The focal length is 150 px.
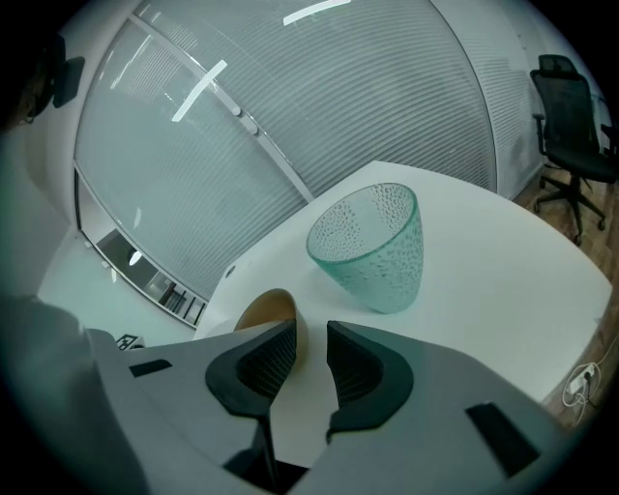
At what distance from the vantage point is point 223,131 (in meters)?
0.419

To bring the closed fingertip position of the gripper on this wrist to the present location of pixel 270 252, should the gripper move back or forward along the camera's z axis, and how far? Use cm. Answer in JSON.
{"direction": "forward", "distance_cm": 31.3}

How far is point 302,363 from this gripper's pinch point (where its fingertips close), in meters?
0.082

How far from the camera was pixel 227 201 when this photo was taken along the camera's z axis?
1.885ft

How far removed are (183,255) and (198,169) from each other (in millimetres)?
527

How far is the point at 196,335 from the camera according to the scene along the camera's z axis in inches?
14.17

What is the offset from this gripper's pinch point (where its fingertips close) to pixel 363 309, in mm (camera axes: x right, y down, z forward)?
(64, 13, 34)

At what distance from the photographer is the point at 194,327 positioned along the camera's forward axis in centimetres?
133.0

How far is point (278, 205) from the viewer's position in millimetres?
602

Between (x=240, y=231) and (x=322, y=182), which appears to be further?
(x=240, y=231)

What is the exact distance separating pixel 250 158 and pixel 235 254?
485mm

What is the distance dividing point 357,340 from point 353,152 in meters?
0.600

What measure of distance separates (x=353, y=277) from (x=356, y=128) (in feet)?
1.943

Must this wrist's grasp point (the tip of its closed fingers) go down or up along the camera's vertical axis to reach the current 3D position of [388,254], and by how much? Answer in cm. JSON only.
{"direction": "up", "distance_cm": 4.9}

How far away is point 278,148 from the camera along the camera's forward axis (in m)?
0.467

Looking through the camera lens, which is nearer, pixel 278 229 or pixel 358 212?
pixel 358 212

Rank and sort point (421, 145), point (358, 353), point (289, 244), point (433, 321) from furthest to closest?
point (421, 145) → point (289, 244) → point (433, 321) → point (358, 353)

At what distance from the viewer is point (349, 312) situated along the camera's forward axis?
14.8 cm

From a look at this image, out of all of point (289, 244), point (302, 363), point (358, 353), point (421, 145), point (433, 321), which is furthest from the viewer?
point (421, 145)

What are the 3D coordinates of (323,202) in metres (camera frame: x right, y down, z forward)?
(0.043, -0.135, 0.423)

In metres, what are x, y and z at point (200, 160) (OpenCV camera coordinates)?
(-0.445, -0.360, 0.461)

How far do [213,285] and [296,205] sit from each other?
778mm

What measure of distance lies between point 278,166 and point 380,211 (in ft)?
1.717

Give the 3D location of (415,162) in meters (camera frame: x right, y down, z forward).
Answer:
(0.451, -0.360, 0.484)

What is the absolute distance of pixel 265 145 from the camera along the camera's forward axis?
17.44 inches

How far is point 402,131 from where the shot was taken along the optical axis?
41.8 centimetres

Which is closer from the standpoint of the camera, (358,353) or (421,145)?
(358,353)
